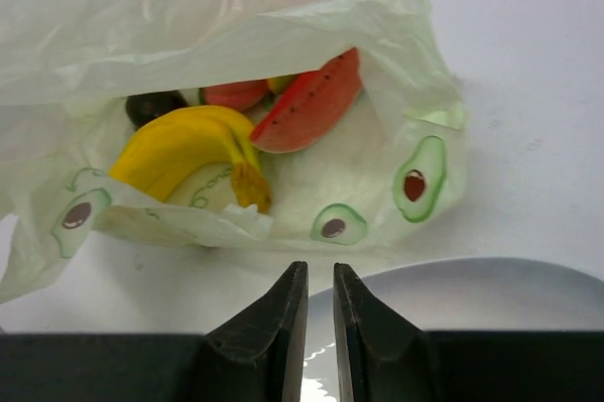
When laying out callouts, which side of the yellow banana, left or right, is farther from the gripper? left
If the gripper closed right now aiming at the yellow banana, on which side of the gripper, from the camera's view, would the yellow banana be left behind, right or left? left
